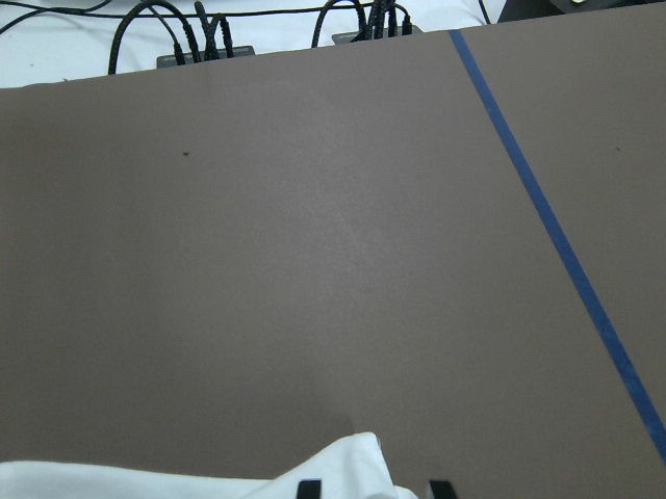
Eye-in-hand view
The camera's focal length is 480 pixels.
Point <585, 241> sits 301 mm from the camera.
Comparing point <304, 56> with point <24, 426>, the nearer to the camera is point <24, 426>.
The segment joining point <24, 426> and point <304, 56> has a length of 290 mm.
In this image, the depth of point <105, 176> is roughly 298 mm.
